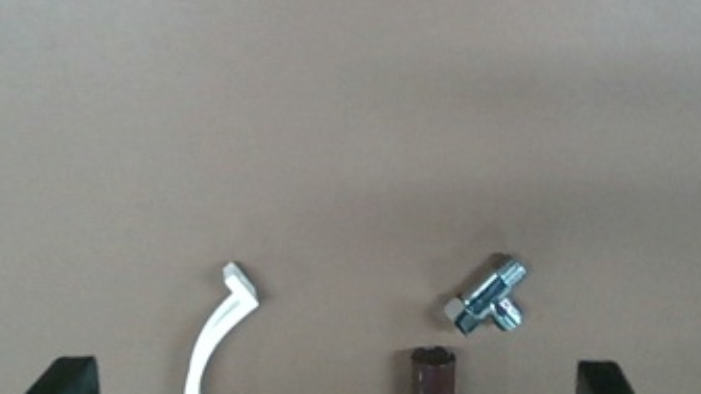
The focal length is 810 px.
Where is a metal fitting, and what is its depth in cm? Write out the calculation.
Position in the image: (491, 301)
Endpoints: (465, 332), (527, 270)
Size in pixels = √((527 − 465)² + (332 − 270)²) = 88 px
True size ≈ 5.7 cm
Distance from the camera = focal length × true size / size in pixels = 810 × 5.7 / 88 = 52.5 cm
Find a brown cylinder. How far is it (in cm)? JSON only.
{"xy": [430, 363], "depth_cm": 52.0}
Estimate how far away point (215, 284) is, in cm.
51.6
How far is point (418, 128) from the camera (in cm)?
52.4
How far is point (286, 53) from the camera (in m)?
0.507
